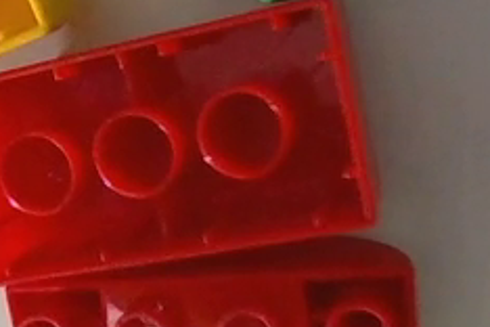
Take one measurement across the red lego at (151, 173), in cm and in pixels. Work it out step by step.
Actual size ≈ 3.1 cm
Edges: (125, 44), (169, 258)
Size in pixels = √((169 - 125)² + (258 - 44)²) = 218 px
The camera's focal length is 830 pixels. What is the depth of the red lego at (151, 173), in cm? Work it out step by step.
Depth = focal length · actual size / size in pixels = 830 · 3.1 / 218 = 11.8 cm
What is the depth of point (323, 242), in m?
0.13
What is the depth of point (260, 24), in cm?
11.1
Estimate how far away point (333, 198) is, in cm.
11.3
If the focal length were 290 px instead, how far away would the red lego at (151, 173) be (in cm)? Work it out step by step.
Depth = focal length · actual size / size in pixels = 290 · 3.1 / 218 = 4.1 cm
